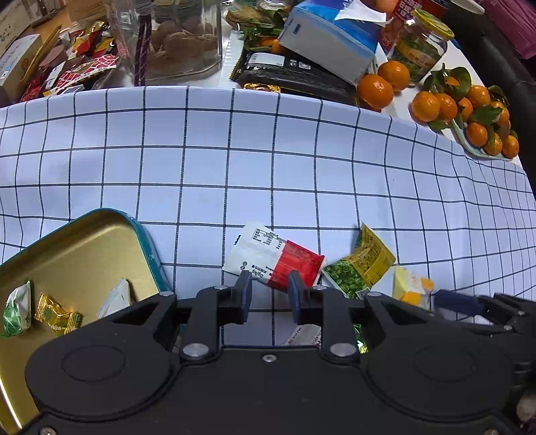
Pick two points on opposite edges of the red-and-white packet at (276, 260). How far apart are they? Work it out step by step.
Physical size ≈ 7.5 cm
Opposite edges: (234, 244), (318, 276)
Size in pixels = √((318 − 234)² + (276 − 244)²) = 90 px
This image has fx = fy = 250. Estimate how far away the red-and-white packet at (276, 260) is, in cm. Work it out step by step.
Distance from the camera = focal length × physical size / size in pixels = 250 × 7.5 / 90 = 20.8 cm
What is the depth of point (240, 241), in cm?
20.7
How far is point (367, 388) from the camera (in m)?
0.045
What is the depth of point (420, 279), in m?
0.215
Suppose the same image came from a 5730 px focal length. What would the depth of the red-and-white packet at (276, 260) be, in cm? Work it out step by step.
Distance from the camera = focal length × physical size / size in pixels = 5730 × 7.5 / 90 = 477.5 cm
